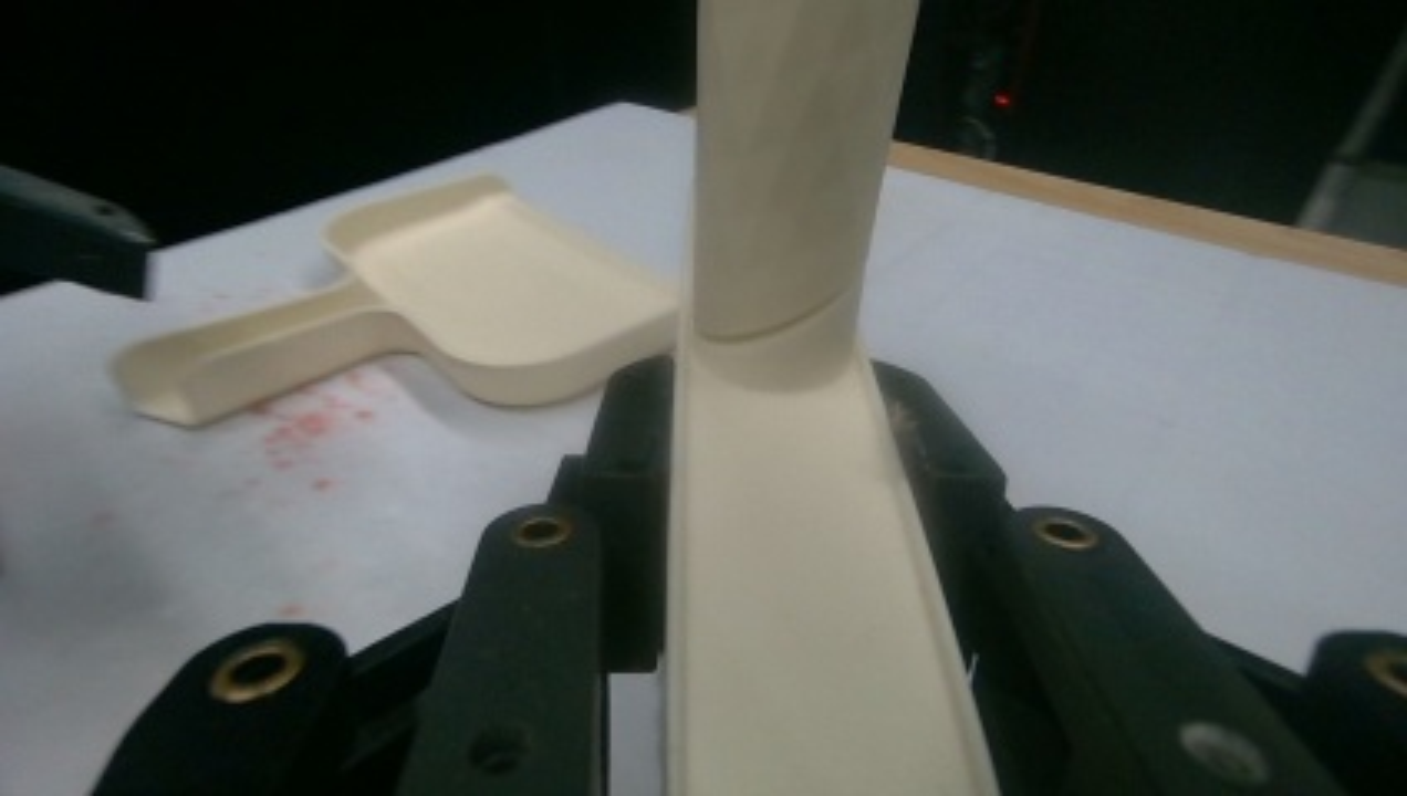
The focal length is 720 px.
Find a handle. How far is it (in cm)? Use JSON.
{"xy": [204, 373], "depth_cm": 22.6}
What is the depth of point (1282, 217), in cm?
133.4
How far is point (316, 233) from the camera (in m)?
0.349
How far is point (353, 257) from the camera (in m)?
0.317
